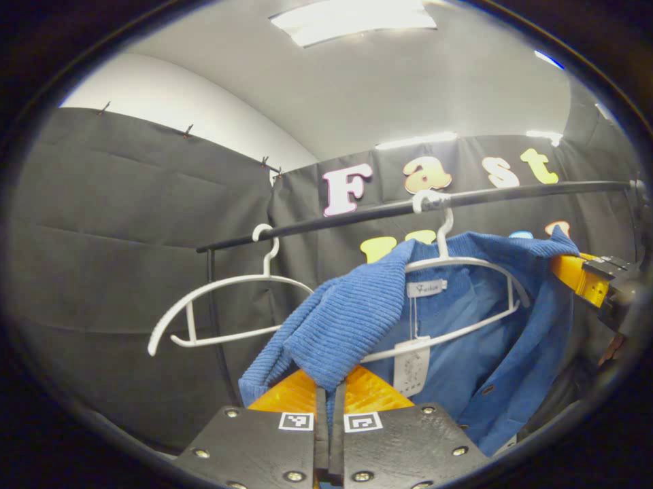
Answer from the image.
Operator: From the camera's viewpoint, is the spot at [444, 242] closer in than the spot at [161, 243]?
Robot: Yes.
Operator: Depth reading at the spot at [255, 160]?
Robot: The spot at [255, 160] sits about 53.6 inches away.
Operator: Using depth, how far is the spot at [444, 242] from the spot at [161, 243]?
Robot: Approximately 37.9 inches.
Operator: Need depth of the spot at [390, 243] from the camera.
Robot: Depth: 34.8 inches.
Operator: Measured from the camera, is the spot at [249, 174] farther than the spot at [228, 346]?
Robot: Yes.
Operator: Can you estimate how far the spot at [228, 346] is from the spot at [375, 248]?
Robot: Just about 32.9 inches.
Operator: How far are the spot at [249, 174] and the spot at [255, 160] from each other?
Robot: My estimate is 7.2 inches.
